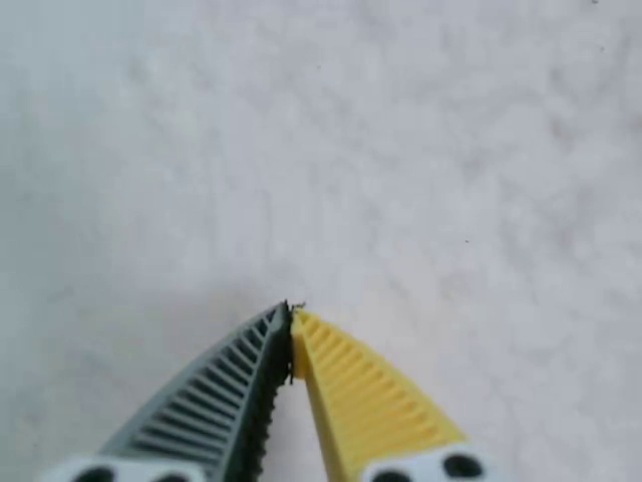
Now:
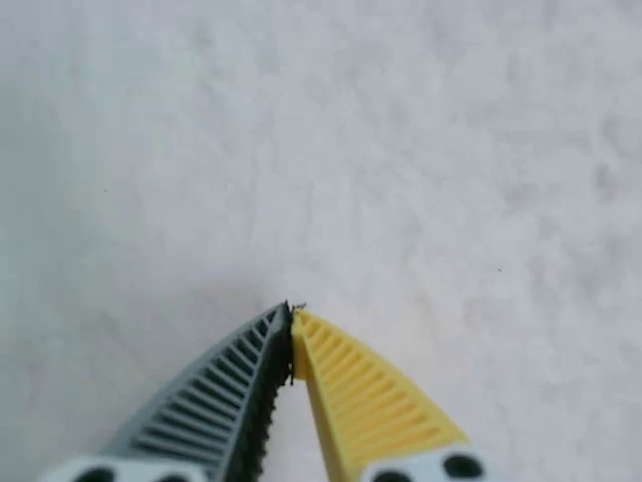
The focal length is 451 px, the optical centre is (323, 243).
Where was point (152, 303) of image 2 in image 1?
[134, 338]
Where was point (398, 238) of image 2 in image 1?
[363, 229]
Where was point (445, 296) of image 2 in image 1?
[419, 278]
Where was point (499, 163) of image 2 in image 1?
[450, 134]
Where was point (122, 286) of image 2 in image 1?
[102, 326]
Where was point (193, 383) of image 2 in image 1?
on the gripper
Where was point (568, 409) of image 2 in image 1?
[562, 369]
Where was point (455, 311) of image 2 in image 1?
[432, 291]
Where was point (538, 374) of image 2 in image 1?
[525, 339]
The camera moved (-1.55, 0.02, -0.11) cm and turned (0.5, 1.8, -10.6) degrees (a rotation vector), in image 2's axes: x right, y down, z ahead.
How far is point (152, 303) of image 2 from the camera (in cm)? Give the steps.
Match in image 1: (134, 338)
Lens distortion: small
Corrected for the turn = (134, 338) rotated by (-0.5, -1.8, 10.6) degrees = (102, 305)
Shift in x = 102 - 152 = -50 px
Pixels from centre = 102 - 323 = -221 px
Depth = (focal length · move right - pixels from centre · move ahead) / shift = (451 · (-1.55) - (-221) · (-0.11)) / (-50) = (-699.05 - 24.31) / (-50) = -723.36 / (-50) = 14.5 cm
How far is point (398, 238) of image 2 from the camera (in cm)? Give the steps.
Match in image 1: (363, 229)
Lens distortion: small
Corrected for the turn = (363, 229) rotated by (-0.5, -1.8, 10.6) degrees = (350, 239)
Shift in x = 350 - 398 = -48 px
Pixels from centre = 350 - 323 = 27 px
Depth = (focal length · move right - pixels from centre · move ahead) / shift = (451 · (-1.55) - 27 · (-0.11)) / (-48) = (-699.05 - (-2.97)) / (-48) = -696.08 / (-48) = 14.5 cm
